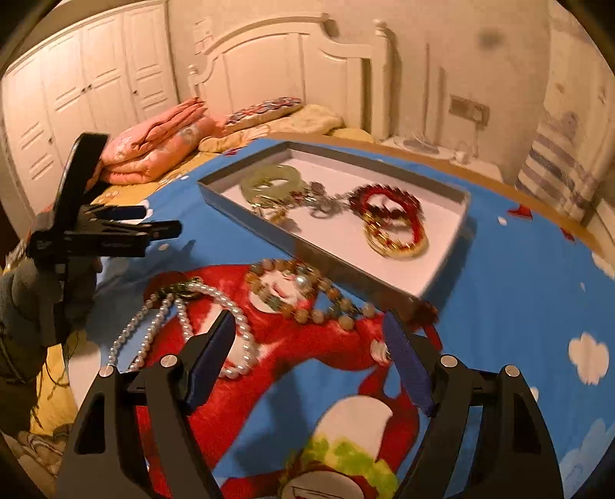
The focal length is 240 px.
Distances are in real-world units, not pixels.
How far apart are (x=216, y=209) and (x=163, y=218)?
83 mm

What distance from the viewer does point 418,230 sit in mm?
196

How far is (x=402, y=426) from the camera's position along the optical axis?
100 mm

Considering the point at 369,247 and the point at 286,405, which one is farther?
the point at 369,247

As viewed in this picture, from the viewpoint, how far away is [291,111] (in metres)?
0.906

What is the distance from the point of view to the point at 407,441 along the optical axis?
3.66 inches

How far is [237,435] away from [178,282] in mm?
144

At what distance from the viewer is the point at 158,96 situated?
1.478 m

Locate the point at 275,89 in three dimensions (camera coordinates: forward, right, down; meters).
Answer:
(1.081, -0.185, -0.913)

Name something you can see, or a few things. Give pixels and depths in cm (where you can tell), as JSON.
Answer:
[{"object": "red bead bracelet", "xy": [388, 200]}, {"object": "pearl necklace", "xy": [185, 323]}, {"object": "stone bead bracelet", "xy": [304, 296]}, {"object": "white headboard", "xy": [288, 69], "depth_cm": 95.2}, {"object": "grey tray", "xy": [346, 267], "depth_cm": 15.5}, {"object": "green jade bangle", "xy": [269, 180]}]

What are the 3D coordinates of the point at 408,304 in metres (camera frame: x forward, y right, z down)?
(0.135, 0.061, 0.031)

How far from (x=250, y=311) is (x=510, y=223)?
1.010 feet

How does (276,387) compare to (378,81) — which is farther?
(378,81)

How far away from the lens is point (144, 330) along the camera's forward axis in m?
0.156

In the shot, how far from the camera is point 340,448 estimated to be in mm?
96

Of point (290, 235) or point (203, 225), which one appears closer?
point (290, 235)

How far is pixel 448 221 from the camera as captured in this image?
222mm

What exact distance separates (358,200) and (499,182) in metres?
0.296
